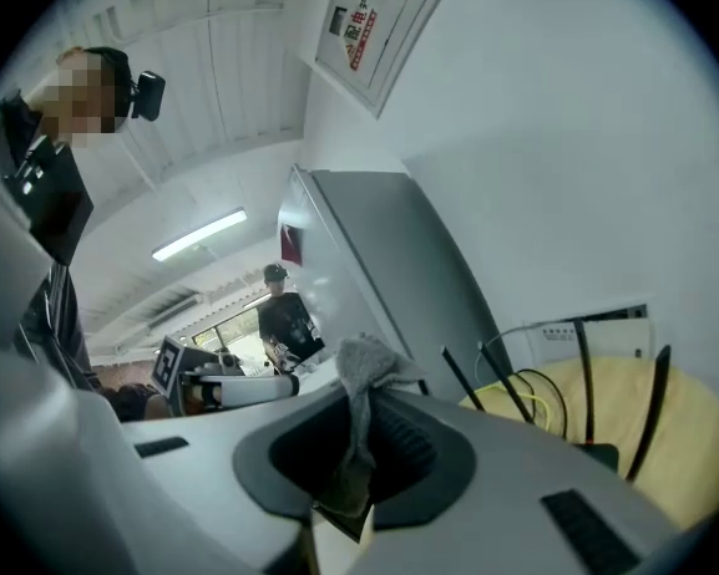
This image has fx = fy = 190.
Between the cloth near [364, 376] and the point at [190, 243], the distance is 252.1 centimeters.
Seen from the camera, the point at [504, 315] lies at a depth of 47.0 centimeters.
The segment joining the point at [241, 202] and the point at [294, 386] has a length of 284.6 centimeters.
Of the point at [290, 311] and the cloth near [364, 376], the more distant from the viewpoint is the point at [290, 311].
